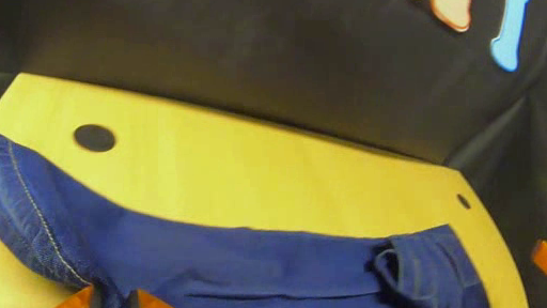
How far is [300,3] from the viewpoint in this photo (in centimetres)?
42.8

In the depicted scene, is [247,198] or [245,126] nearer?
[247,198]

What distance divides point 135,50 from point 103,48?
45 mm

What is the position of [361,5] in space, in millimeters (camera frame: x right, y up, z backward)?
(153, 236, -460)

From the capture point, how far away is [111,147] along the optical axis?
1.225 feet

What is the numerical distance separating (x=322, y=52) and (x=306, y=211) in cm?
26.1

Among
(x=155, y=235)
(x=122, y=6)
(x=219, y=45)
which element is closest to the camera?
(x=155, y=235)

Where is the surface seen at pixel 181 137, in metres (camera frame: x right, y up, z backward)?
(-0.126, 0.026, -0.454)

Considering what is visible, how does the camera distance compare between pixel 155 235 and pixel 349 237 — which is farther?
pixel 349 237

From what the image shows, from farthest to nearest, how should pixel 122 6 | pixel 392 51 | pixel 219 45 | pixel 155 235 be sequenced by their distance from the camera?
pixel 392 51
pixel 219 45
pixel 122 6
pixel 155 235

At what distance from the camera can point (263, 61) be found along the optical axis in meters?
0.49

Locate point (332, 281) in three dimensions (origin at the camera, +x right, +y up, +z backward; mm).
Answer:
(73, -144, -335)

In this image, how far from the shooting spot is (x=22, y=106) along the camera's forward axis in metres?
0.36

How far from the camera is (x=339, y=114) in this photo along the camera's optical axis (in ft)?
2.05

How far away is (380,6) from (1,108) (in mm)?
578

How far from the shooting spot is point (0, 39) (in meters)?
0.32

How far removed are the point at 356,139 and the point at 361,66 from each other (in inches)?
7.66

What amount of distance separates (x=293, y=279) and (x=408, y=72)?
0.48 metres

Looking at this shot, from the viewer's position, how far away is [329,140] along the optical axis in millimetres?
656

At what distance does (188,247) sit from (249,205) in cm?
12.1

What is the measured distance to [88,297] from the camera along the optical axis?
109 mm

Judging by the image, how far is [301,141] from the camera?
23.62 inches

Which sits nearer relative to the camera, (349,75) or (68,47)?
(68,47)
